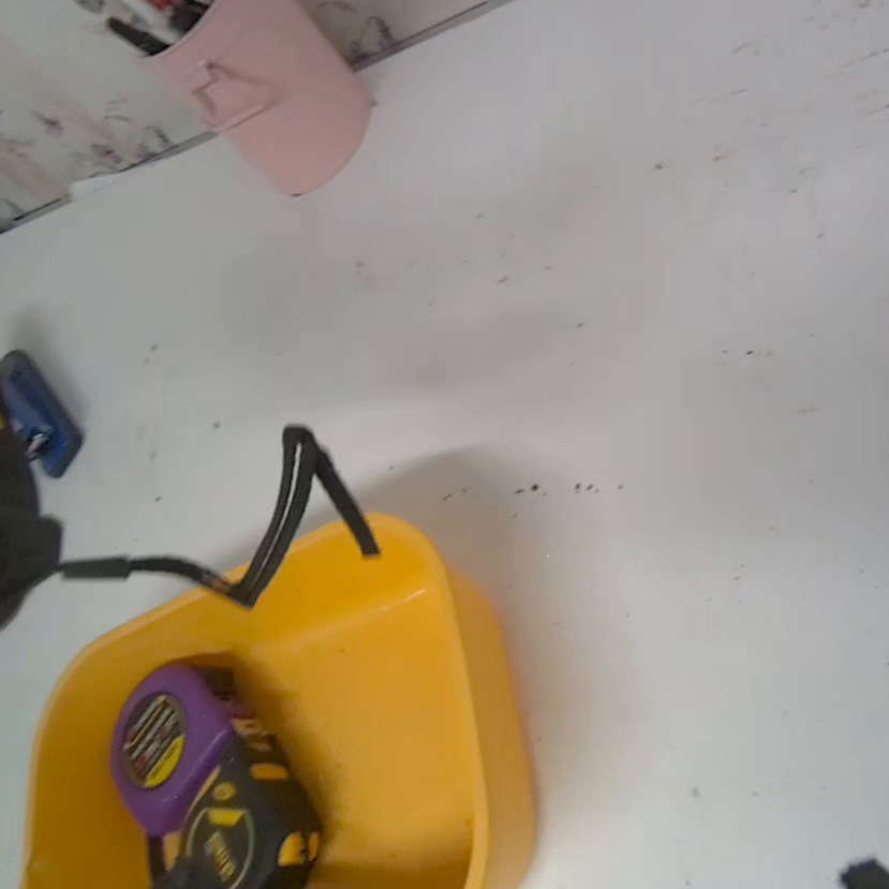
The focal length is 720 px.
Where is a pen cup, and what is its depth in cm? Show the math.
Pixel: (260, 72)
Edges: (214, 130), (317, 27)
Apparent span = √((317 − 214)² + (130 − 27)²) = 146 px
True span ≈ 8.8 cm
Depth = focal length × true span ÷ apparent span = 720 × 8.8 ÷ 146 = 43.4 cm
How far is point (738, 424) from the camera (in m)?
0.312
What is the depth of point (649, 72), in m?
0.394
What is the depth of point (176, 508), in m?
0.462
